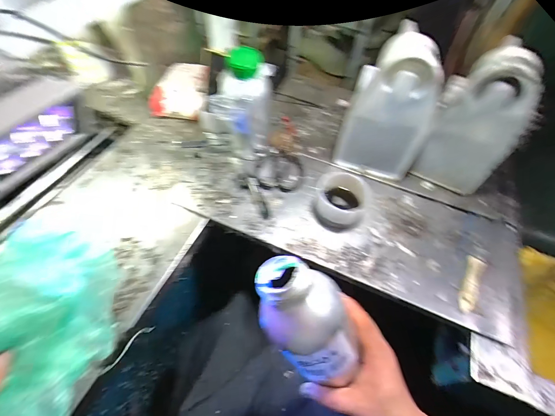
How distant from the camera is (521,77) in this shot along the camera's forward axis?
41.8 cm

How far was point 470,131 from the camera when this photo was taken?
1.765ft

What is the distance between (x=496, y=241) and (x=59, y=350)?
723 mm

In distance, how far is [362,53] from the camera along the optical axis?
0.847 m

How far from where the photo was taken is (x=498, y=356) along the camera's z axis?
44.5 centimetres

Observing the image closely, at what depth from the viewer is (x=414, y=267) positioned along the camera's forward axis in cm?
50.8

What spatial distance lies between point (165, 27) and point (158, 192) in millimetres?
1860

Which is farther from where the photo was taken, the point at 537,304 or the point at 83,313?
the point at 537,304

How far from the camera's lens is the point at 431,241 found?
54.2 centimetres

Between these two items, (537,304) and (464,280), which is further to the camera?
(537,304)

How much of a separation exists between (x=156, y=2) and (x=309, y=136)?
1.843 meters

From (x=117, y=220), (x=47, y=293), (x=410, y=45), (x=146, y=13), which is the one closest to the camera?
(x=47, y=293)

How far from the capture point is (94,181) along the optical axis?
578 millimetres

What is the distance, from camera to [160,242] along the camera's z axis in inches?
20.44

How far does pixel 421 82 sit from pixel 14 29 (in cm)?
53.1

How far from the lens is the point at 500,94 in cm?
47.2

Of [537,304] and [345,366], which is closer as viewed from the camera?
[345,366]

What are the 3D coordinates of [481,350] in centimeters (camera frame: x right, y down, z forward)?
(32.7, 22.9, 44.8)

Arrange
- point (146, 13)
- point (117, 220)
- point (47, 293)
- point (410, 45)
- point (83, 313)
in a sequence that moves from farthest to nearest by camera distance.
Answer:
point (146, 13) → point (117, 220) → point (410, 45) → point (83, 313) → point (47, 293)

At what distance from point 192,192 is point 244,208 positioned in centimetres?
11.8

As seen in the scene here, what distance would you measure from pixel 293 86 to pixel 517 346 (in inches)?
32.14

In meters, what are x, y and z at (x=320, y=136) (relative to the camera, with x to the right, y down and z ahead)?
(0.106, -0.175, 0.685)

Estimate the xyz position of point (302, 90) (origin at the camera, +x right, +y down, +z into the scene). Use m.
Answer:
(0.076, -0.362, 0.863)
